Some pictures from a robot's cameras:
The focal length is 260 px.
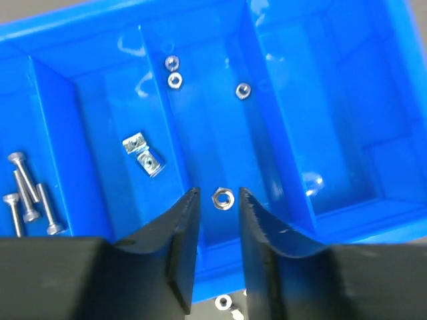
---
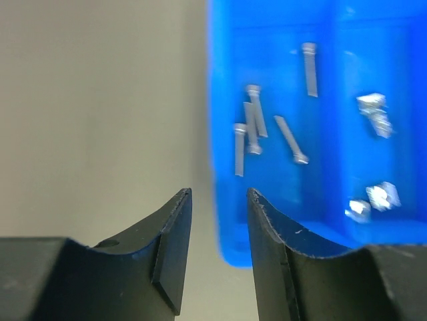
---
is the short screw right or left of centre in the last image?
right
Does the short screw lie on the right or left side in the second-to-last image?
left
